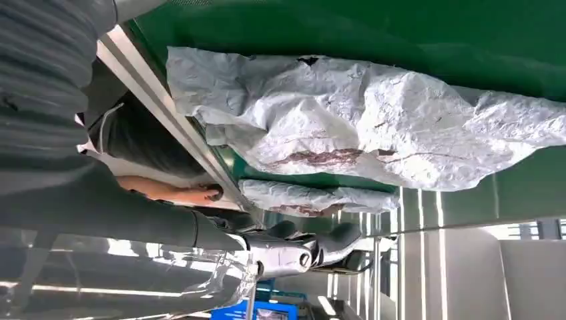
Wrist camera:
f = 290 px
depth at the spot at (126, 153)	75 centimeters
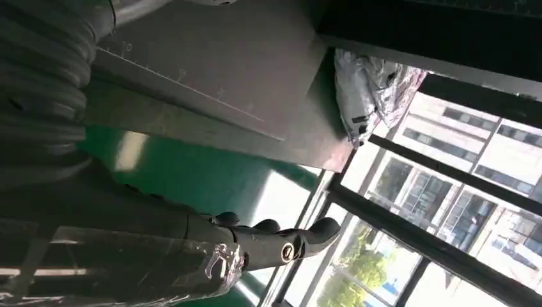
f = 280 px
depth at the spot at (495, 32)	26 centimeters
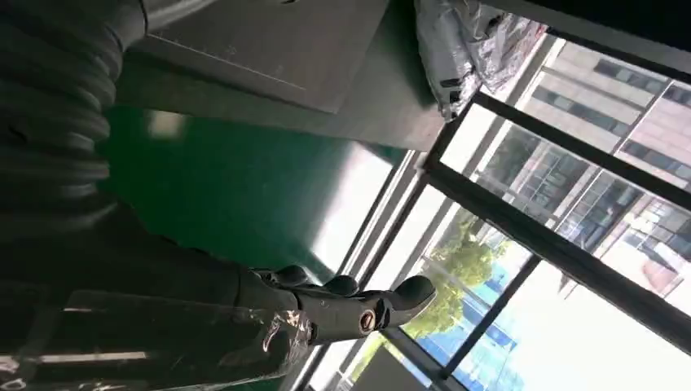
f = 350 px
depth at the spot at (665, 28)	21 centimeters
